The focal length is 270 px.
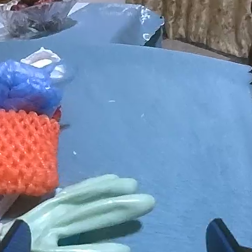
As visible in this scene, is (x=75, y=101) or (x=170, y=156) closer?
(x=170, y=156)

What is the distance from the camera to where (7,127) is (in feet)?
0.629

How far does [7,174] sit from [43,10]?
21.82 inches

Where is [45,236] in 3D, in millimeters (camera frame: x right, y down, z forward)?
(-53, 71, 158)

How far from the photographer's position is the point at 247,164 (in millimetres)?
264

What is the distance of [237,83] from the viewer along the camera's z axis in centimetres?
40.6

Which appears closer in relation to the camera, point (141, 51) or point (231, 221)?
point (231, 221)

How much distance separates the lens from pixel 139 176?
24.8 cm

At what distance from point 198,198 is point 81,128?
15.4 centimetres

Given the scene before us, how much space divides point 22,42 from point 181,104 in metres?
0.396

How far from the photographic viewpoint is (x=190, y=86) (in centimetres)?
39.2

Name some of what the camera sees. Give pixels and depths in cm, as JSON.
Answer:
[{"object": "crumpled blue plastic bag", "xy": [17, 84], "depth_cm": 20.4}]

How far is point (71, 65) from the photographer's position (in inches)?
17.79

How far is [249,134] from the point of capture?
0.310 meters

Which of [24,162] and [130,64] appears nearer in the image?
[24,162]

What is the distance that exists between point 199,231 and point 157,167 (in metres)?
0.080

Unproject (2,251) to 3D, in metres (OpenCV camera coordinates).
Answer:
(-0.044, 0.043, 0.080)

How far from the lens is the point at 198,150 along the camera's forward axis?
0.922ft
